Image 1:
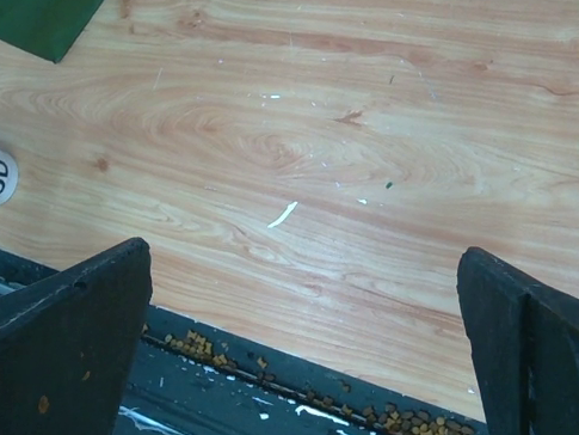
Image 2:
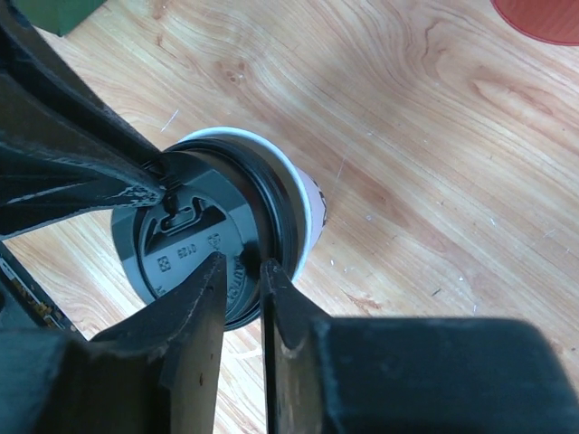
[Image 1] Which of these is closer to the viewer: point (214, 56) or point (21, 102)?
point (214, 56)
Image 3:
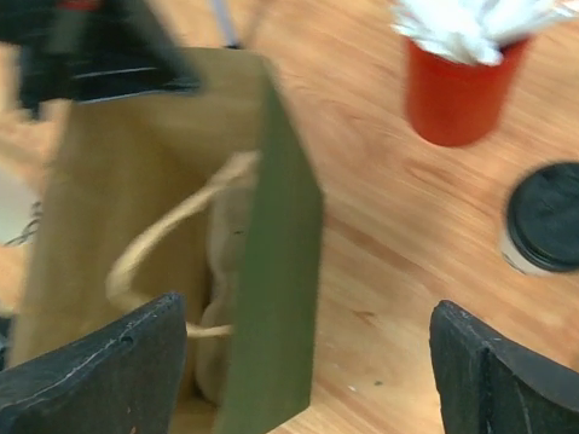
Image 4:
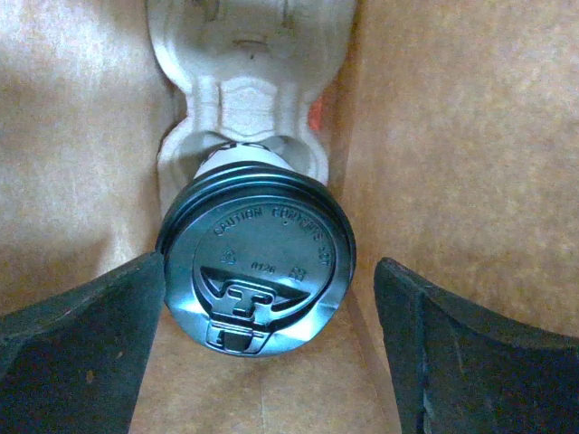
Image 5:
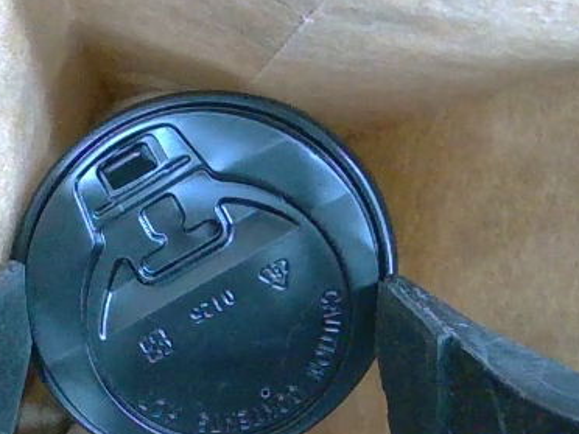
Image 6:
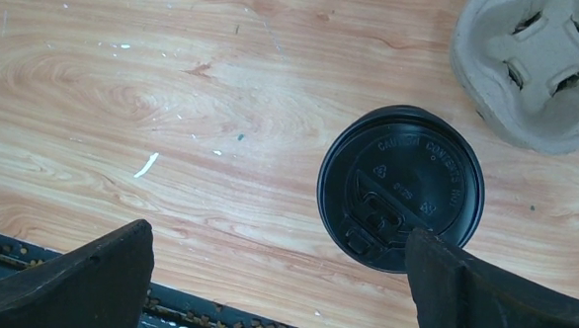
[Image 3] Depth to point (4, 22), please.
21.7 cm
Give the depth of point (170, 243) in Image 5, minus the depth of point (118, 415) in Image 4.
3.0 cm
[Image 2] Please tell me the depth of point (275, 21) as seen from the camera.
28.0 cm
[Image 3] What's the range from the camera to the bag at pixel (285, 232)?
36.3 cm
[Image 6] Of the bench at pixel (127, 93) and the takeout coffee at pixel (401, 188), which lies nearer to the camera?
the takeout coffee
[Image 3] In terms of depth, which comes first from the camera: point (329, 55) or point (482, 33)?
point (482, 33)
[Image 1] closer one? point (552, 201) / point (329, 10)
point (552, 201)
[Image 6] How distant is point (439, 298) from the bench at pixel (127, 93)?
34.4 cm
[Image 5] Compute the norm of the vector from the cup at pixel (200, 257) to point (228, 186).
1.6 cm
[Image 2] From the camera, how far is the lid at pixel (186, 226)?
16.4 cm
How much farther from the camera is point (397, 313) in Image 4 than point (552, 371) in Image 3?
3.4 cm
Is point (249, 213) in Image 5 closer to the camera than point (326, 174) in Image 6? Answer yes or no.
yes
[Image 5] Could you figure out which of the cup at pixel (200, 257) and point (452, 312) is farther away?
the cup at pixel (200, 257)
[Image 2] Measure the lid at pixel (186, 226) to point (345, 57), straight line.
17.5 cm
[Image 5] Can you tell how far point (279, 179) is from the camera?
14.1 cm
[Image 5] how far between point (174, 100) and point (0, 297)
5.4 cm
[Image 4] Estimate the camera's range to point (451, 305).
9.3 cm
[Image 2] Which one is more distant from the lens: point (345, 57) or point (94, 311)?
point (94, 311)
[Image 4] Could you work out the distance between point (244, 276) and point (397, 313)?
6.1 cm
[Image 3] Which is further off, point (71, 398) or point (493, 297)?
point (493, 297)
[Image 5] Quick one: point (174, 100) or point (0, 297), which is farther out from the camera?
point (174, 100)
